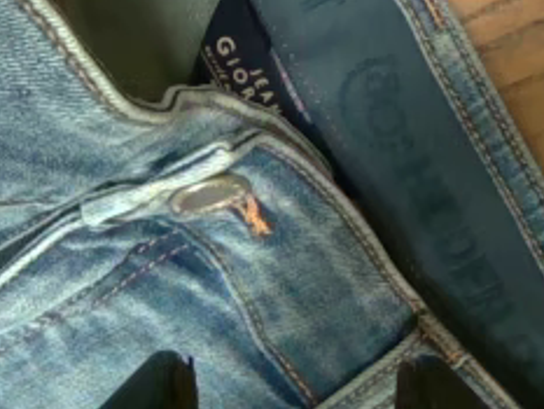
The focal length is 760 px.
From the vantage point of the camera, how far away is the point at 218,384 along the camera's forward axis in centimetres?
19.7

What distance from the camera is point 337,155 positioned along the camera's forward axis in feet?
0.59

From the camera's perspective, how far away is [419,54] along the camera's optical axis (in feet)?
0.56

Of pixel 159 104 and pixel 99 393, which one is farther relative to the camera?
pixel 99 393

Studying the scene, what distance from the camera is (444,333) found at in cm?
18.5

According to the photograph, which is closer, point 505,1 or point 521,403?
point 505,1

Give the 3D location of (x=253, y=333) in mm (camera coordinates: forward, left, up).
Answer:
(190, 4, -31)

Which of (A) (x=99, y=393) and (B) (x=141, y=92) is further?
(A) (x=99, y=393)

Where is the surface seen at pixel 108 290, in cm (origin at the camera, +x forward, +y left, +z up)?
(19.5, 4.1, -2.1)

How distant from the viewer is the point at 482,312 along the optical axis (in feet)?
0.60

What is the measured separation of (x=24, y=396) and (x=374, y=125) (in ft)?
0.38

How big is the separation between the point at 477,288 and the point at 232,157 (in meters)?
0.07

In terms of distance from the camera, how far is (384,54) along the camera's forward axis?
0.566ft

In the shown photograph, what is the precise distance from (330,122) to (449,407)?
108 mm

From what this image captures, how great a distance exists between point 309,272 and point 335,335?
0.02m

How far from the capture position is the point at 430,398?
86mm

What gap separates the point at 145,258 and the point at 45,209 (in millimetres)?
27

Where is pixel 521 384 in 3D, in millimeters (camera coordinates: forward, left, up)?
(186, -60, -43)

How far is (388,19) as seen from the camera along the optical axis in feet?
0.56

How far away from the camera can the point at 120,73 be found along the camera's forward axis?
18.3 cm

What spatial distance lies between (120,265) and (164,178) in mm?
29
